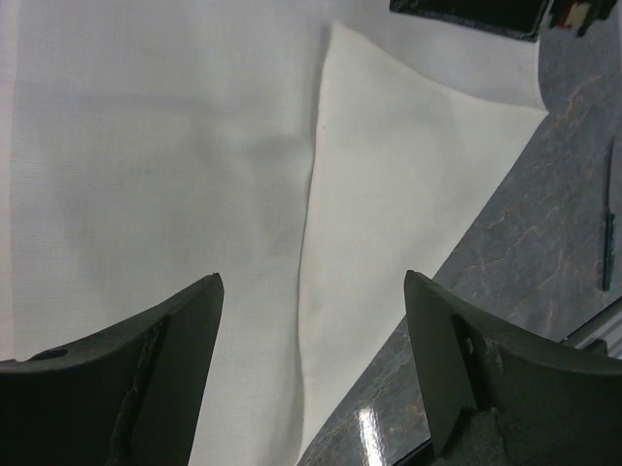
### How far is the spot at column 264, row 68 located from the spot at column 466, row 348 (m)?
0.231 meters

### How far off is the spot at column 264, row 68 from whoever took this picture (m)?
0.257 meters

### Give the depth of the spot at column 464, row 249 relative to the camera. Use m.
0.377 meters

